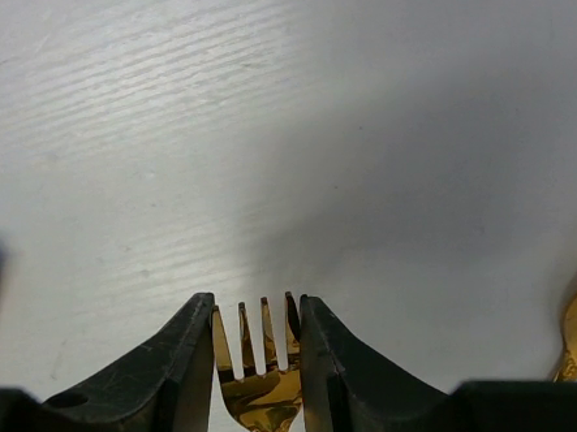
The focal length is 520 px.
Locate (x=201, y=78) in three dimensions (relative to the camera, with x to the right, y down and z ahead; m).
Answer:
(-0.027, -0.042, 0.157)

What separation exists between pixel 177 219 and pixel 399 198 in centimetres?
7.3

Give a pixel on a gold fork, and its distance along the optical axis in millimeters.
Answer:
(263, 405), 155 millimeters

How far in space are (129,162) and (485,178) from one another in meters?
0.11

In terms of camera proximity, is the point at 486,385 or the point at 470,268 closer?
the point at 486,385

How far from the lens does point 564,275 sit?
0.562ft

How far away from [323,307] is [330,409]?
55mm

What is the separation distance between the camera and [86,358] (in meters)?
0.19

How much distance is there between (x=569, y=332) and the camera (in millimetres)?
170

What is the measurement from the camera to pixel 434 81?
0.15 metres

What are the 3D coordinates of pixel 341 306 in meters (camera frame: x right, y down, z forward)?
(0.018, 0.032, 0.179)

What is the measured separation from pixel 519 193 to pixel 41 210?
6.22 inches

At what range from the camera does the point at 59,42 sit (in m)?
0.16

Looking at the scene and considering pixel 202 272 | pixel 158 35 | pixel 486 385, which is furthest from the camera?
pixel 202 272

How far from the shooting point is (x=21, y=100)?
0.531 feet

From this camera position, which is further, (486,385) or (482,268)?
(482,268)

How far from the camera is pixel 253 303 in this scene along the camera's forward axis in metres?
0.18

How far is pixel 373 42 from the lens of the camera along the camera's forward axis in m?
0.15
